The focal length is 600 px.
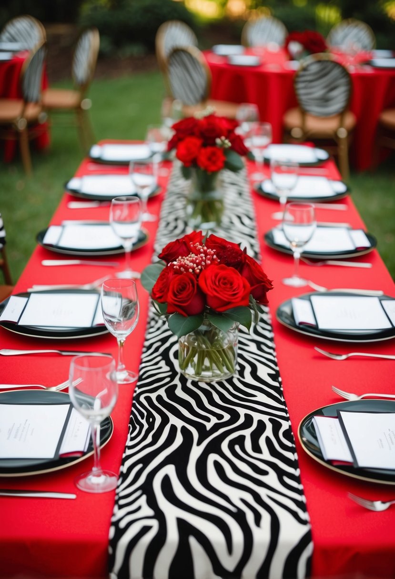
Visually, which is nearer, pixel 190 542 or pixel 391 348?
pixel 190 542

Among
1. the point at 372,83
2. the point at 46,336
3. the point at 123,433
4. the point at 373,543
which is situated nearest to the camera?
the point at 373,543

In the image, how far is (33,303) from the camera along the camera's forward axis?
1.51 metres

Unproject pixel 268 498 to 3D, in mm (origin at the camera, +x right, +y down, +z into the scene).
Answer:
(112, 329, 947)

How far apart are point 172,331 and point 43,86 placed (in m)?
5.02

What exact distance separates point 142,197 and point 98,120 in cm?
506

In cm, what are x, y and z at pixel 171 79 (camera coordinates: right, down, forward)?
(-22, -177, 509)

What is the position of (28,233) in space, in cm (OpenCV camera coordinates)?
(-114, -38, 405)

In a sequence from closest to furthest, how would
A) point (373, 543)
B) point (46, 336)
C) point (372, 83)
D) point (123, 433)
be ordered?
point (373, 543) < point (123, 433) < point (46, 336) < point (372, 83)

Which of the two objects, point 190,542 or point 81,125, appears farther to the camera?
point 81,125

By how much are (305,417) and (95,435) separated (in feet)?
1.30

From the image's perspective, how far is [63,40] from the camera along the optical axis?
9578mm

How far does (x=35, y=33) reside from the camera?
20.0 feet

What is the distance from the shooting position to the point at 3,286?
2.25 metres

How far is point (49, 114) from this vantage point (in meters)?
6.45

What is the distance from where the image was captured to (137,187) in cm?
206

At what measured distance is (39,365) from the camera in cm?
131

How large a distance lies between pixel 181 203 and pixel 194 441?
1345 millimetres

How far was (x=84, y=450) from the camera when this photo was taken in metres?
1.01

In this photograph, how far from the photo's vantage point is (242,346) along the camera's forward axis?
139 centimetres

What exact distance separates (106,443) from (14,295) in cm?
64

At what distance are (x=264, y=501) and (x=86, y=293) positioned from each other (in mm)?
814

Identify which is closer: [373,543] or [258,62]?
[373,543]
